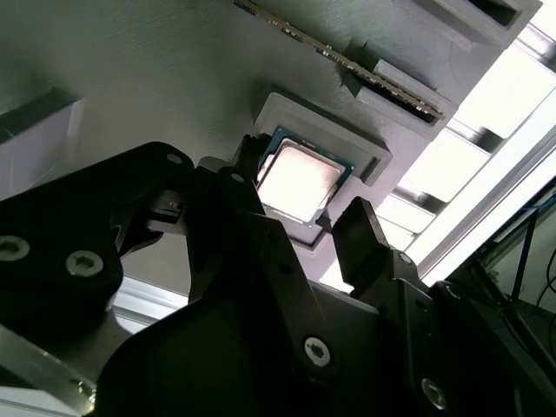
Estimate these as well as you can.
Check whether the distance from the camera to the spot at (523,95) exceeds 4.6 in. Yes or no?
Yes.
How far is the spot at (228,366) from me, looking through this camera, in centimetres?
About 6.3 cm.
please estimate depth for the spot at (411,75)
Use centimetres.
About 13.8 cm.
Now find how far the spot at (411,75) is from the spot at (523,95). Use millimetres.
About 55 mm.
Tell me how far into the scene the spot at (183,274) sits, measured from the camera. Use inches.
About 7.8 in.
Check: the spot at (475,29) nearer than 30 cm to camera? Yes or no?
Yes.
